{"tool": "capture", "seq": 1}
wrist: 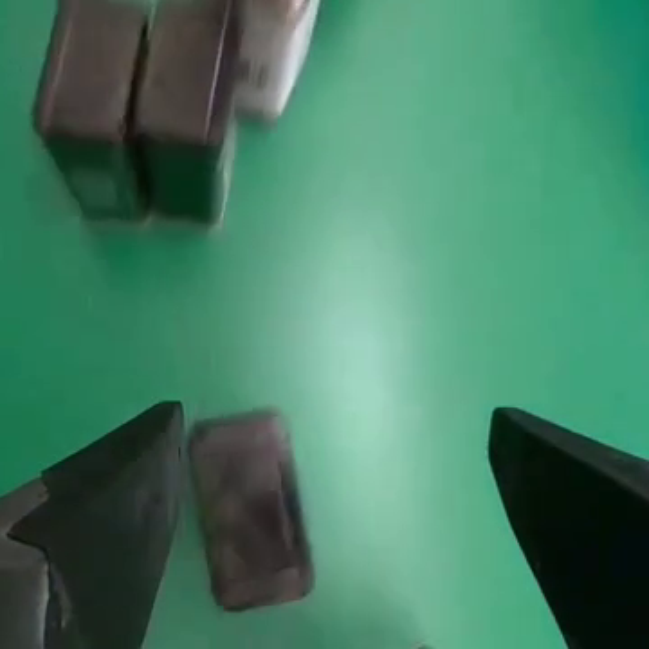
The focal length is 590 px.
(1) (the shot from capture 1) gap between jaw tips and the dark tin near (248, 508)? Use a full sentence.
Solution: The Euclidean distance from the gripper fingertips to the dark tin near (248, 508) is 7.4 cm.
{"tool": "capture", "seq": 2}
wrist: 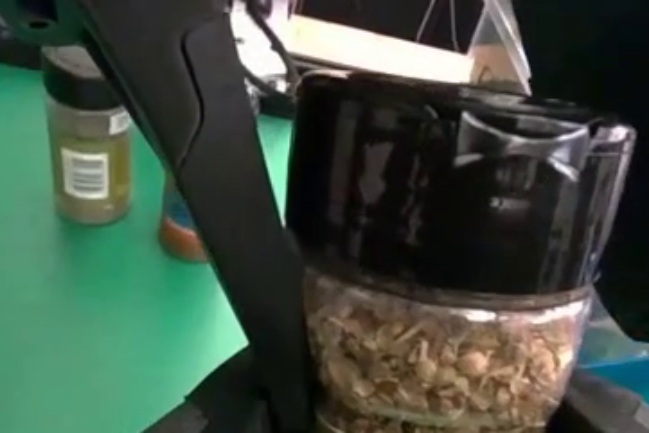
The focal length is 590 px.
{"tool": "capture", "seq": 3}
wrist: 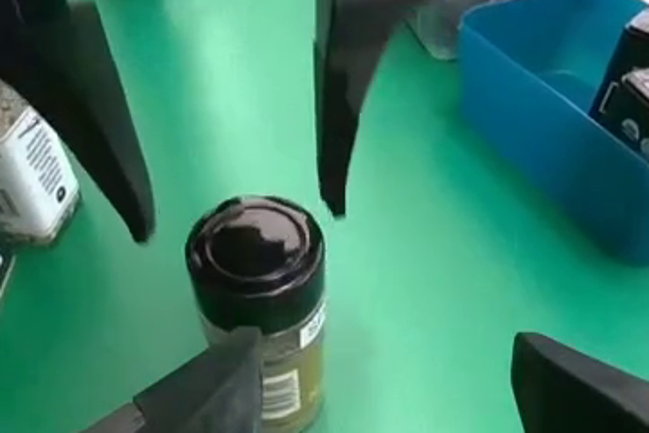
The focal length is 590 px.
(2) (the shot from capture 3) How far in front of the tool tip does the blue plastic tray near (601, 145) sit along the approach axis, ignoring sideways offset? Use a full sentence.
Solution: Moving straight along its axis, the tool tip reaches the level of the blue plastic tray near (601, 145) after 20.3 cm.
